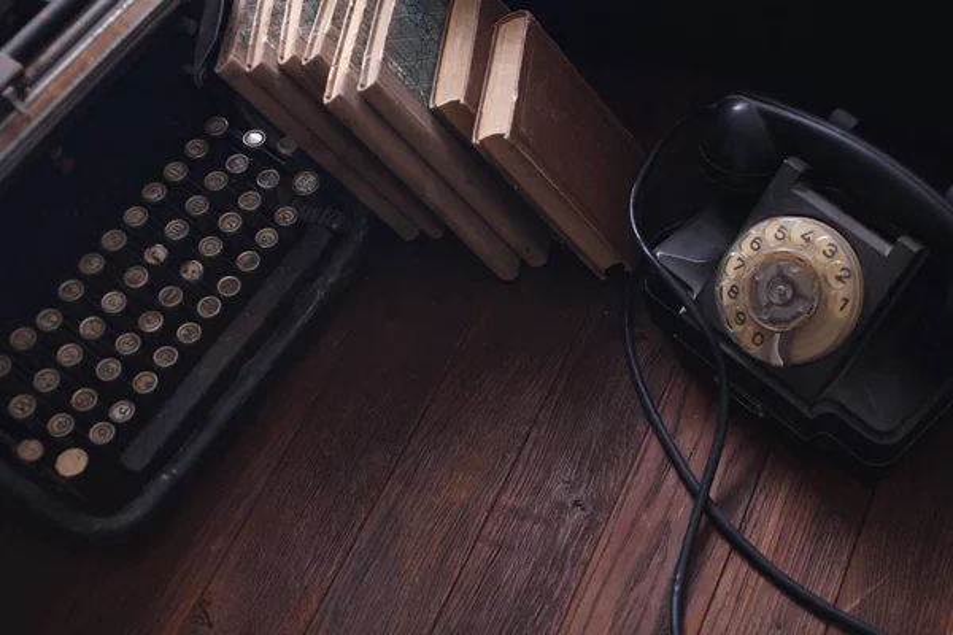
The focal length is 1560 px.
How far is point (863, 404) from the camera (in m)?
0.833
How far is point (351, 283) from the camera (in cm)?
99.2
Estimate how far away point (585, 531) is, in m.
0.895
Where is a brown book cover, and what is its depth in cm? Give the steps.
Location: (559, 142)
Endpoints: (499, 21), (626, 265)
Apparent size = √((626 - 499)² + (265 - 21)²) = 275 px
Real size ≈ 16.0 cm
Distance from the camera = focal length × real size / apparent size = 1560 × 16.0 / 275 = 90.8 cm
